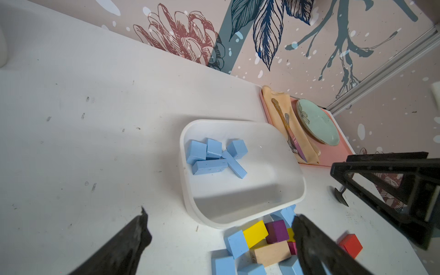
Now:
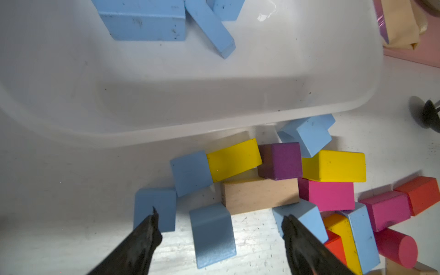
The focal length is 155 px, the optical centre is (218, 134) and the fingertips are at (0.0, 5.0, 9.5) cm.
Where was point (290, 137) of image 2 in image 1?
[278, 217]
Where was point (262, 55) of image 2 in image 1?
[255, 174]
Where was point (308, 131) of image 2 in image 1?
[285, 213]
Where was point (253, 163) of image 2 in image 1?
[264, 234]
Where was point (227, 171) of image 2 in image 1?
[253, 241]
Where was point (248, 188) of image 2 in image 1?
[265, 250]
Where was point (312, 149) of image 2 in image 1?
[290, 222]
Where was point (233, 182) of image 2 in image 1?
[258, 247]
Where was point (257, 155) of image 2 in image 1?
[265, 229]
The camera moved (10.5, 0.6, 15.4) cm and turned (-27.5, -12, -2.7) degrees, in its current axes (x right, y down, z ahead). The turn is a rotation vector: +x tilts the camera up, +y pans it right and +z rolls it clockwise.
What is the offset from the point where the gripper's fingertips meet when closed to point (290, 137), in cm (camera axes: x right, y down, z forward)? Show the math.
Match in image 1: (278, 217)
Lens distortion: small, but non-square pixels can throw off triangulation
Estimated depth ≈ 15.3 cm
Right of the camera = (x − centre x) × depth / focal length = (290 − 218) × 15.3 / 155 = 7.1 cm
Down from the camera = (y − centre y) × depth / focal length = (137 − 134) × 15.3 / 155 = 0.3 cm
Offset = (right, down, depth) − fingertips = (7.1, 0.3, 15.3) − (0.0, 5.0, 9.5) = (7.1, -4.7, 5.8) cm
Would the fingertips close on that exact spot? no
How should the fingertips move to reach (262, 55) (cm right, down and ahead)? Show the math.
Match in image 1: (255, 174)
Lens distortion: small, but non-square pixels can throw off triangulation
Estimated depth ≈ 17.0 cm
Right of the camera ≈ 4.7 cm
Down from the camera ≈ -8.1 cm
Offset = (right, down, depth) − fingertips = (4.7, -8.1, 17.0) − (0.0, 5.0, 9.5) = (4.7, -13.1, 7.5) cm
Would the fingertips close on that exact spot? no
